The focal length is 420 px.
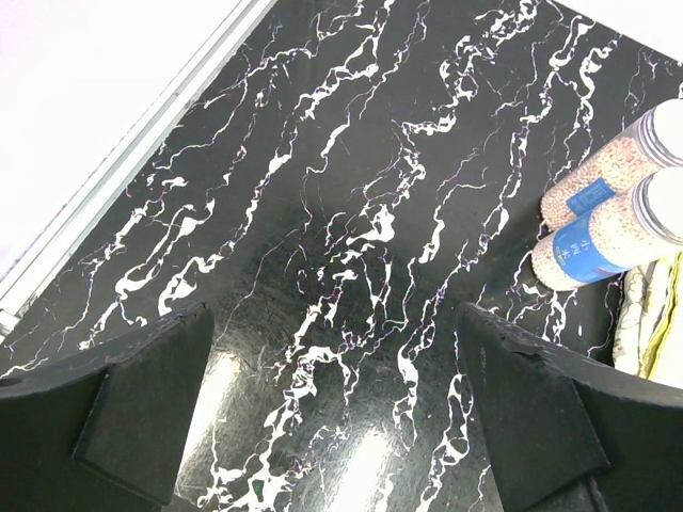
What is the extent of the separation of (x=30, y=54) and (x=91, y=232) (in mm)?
147

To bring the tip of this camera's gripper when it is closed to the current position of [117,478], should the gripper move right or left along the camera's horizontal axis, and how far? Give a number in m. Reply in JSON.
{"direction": "left", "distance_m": 0.045}

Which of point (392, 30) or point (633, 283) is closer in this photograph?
point (633, 283)

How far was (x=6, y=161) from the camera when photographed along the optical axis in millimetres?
343

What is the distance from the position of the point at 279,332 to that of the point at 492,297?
20.9 centimetres

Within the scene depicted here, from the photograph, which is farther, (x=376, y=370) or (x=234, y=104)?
(x=234, y=104)

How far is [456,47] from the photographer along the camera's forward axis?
0.501m

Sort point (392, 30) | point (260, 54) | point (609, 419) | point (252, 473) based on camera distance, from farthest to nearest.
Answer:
point (392, 30)
point (260, 54)
point (252, 473)
point (609, 419)

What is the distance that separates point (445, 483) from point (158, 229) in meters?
0.342

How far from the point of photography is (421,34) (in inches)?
19.71

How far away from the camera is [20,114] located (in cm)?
33.4

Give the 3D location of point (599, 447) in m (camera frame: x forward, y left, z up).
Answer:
(0.071, -0.044, -0.033)

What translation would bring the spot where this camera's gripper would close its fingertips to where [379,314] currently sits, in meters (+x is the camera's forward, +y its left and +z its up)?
(0.240, -0.036, -0.031)

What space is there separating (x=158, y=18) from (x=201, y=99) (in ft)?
0.285

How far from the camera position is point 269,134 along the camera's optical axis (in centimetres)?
43.4

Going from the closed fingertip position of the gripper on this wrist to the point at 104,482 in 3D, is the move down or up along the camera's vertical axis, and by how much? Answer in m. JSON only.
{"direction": "down", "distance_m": 0.024}

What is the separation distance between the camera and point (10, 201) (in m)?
0.365

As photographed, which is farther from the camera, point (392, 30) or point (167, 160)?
point (392, 30)

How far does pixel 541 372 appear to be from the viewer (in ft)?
0.299

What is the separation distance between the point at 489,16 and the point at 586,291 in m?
0.362

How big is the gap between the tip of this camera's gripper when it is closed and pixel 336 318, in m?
0.236

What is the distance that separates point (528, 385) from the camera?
97 mm

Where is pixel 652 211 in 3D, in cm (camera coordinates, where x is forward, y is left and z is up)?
(28.3, -21.3, 3.3)

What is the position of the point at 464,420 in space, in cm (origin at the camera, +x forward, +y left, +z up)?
(36.9, -10.8, -14.3)

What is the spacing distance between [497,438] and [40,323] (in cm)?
38.3

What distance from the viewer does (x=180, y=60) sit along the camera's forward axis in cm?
45.5

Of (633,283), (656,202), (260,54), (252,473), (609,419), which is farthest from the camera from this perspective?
(260,54)
